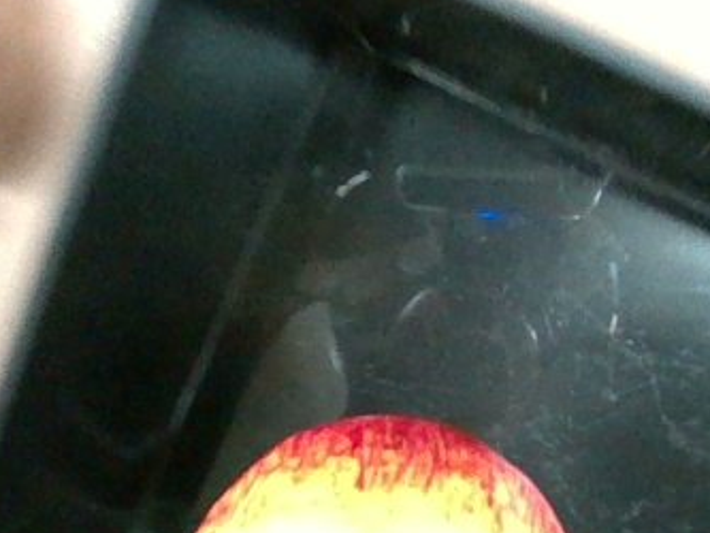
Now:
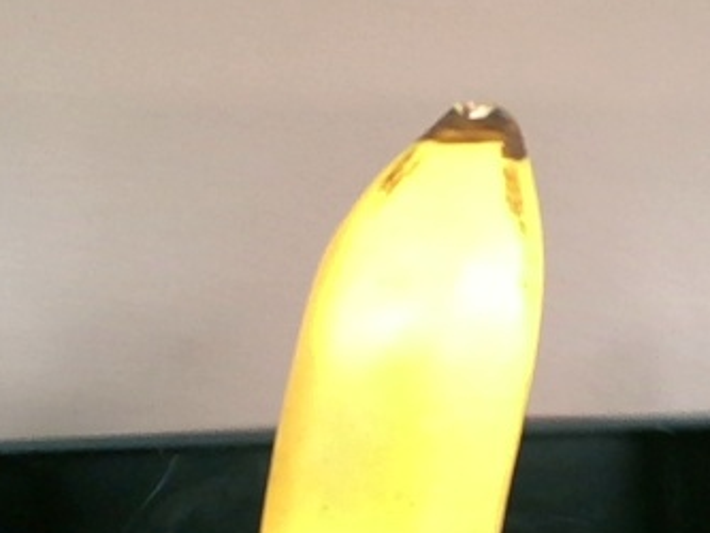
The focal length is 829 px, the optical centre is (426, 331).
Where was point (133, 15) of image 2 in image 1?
out of view
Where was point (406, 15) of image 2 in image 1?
out of view
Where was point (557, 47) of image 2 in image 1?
out of view
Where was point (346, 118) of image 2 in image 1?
out of view
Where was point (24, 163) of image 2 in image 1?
out of view
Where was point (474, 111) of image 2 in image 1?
out of view
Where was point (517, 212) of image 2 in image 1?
out of view
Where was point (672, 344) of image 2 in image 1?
out of view
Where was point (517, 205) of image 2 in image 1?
out of view
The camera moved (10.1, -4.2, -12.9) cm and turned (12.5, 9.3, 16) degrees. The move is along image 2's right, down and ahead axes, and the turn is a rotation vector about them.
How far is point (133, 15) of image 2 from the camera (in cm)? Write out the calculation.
In image 1: out of view, so can't triangulate
Depth by eye: about 37.2 cm
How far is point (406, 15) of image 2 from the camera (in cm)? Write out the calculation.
In image 1: out of view, so can't triangulate
Depth by eye: about 38.0 cm
